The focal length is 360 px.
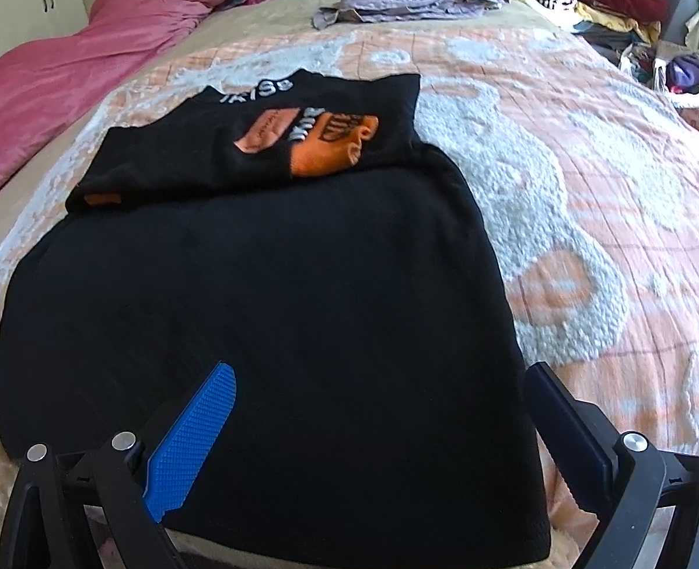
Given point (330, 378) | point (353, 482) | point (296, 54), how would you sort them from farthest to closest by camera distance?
point (296, 54), point (330, 378), point (353, 482)

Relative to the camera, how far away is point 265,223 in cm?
23.1

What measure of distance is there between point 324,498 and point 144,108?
0.606m

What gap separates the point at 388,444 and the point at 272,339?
8.0 centimetres

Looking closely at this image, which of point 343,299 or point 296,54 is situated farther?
point 296,54

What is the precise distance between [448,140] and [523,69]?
24.8 cm

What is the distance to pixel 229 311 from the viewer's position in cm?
19.7

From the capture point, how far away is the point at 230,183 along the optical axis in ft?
0.834

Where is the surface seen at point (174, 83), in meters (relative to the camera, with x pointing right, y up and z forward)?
(-0.341, 0.370, 0.537)

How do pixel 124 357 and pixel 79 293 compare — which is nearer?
pixel 124 357

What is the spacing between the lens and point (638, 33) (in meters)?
0.895

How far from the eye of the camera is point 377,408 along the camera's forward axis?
15.8 centimetres

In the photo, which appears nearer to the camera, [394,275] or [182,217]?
[394,275]

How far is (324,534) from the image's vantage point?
0.131 m

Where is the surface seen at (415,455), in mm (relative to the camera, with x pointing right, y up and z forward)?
(28, -76, 143)

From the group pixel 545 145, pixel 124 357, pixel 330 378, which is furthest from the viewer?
pixel 545 145

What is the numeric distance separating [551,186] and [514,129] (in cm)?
9.4

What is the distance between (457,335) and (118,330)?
20.9 centimetres

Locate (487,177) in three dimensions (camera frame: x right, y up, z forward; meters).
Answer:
(0.097, 0.075, 0.232)

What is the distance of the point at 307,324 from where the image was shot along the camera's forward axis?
0.187 m

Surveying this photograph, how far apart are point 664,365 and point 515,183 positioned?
6.26 inches

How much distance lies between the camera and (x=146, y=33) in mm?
790

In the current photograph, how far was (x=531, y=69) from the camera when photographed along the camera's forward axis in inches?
14.98
